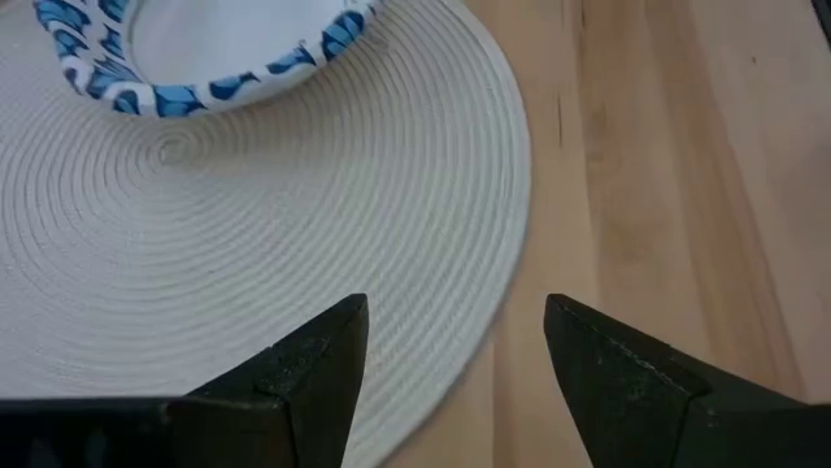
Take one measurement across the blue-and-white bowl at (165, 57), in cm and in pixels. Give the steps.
Real size ≈ 13.0 cm
Opposite edges: (59, 58), (335, 58)
Size in pixels = 335 - 59 = 276 px
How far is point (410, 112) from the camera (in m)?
0.228
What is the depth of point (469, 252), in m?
0.196
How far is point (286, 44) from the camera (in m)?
0.252
